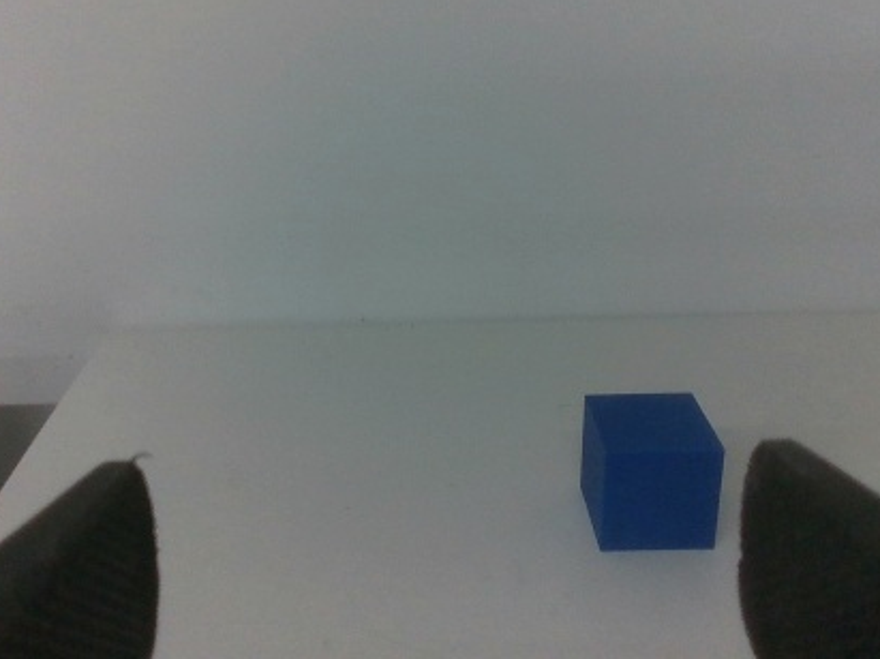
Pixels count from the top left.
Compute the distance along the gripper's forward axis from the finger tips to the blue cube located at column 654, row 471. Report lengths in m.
Ignoring sideways offset, the blue cube located at column 654, row 471 is ahead of the fingertips along the gripper's pointing direction by 0.255 meters.
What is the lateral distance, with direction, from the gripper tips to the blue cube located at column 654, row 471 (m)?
The side offset from the fingertips to the blue cube located at column 654, row 471 works out to 0.098 meters right.
